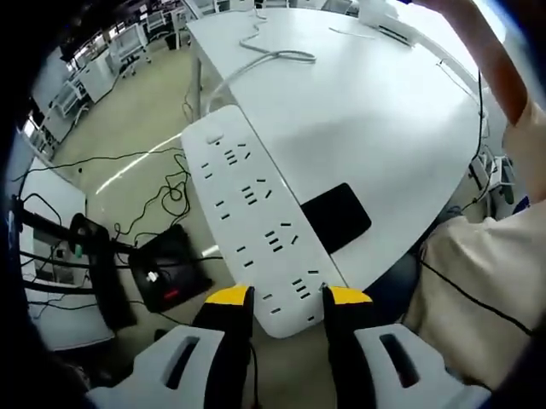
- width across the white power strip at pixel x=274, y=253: 0.071 m
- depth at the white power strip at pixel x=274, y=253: 0.130 m
